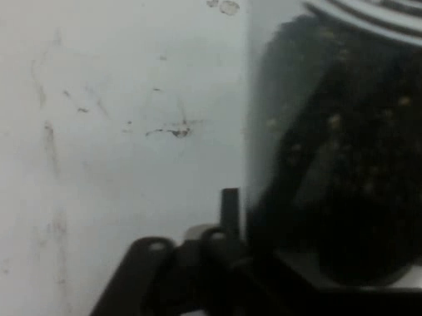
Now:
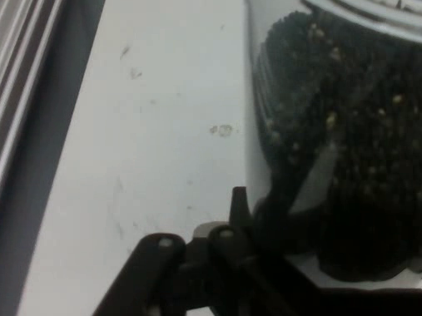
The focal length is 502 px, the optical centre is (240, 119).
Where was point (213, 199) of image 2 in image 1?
[192, 86]
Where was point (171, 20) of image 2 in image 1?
out of view
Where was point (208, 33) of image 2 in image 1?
out of view
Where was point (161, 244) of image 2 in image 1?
on the gripper
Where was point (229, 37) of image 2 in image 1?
out of view
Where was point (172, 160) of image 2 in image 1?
[144, 26]
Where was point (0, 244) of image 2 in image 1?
out of view
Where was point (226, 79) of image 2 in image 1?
out of view
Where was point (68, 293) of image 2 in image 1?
out of view
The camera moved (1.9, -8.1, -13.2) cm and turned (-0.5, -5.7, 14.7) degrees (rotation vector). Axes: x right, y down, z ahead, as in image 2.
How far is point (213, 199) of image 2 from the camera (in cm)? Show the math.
Match in image 1: (192, 86)
Lens distortion: small
Without the rotation = (192, 86) rotated by (0.5, 5.7, -14.7) degrees = (234, 89)
Parallax in y = 89 - 199 = -110 px
Pixels from centre = 89 - 119 = -30 px
Depth = (focal length * move down - pixels from centre * move ahead) / parallax = (502 * (-8.1) - (-30) * (-13.2)) / (-110) = (-4066.2 - 396) / (-110) = -4462.2 / (-110) = 40.6 cm
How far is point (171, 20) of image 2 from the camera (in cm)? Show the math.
Match in image 1: out of view, so can't triangulate
Estimated depth: about 53.4 cm
